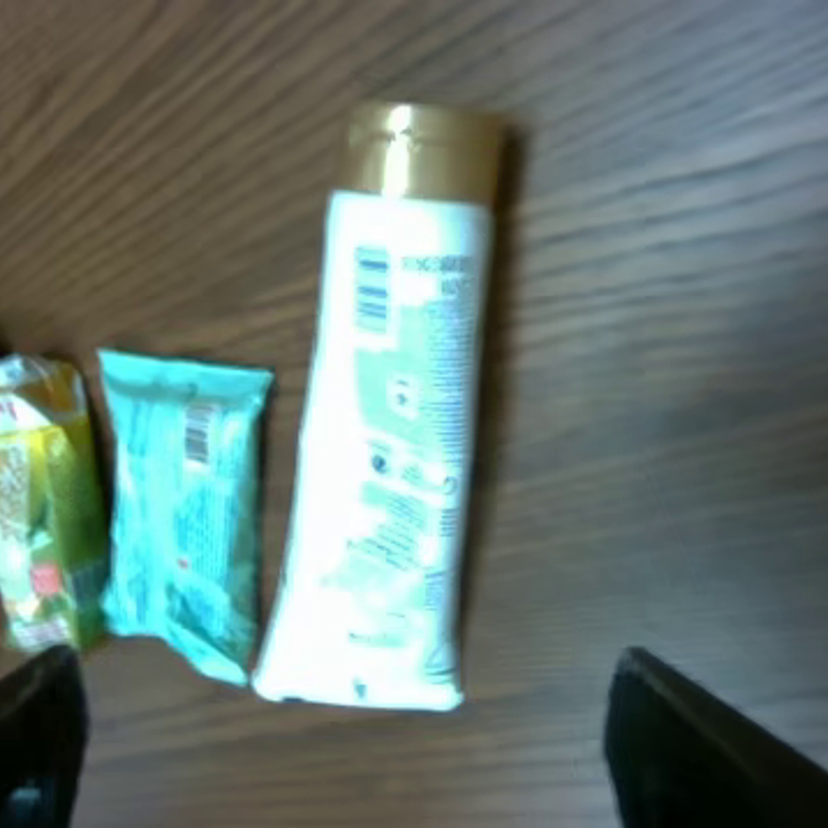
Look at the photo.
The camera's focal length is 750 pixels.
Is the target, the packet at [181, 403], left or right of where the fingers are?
left
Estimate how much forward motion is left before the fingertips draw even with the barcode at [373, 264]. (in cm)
13.9cm
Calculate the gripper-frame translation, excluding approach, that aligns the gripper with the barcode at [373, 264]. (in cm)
right: 0.8cm, up: 2.1cm
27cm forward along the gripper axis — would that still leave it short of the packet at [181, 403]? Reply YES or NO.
NO
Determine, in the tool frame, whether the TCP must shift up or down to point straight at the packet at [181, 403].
down
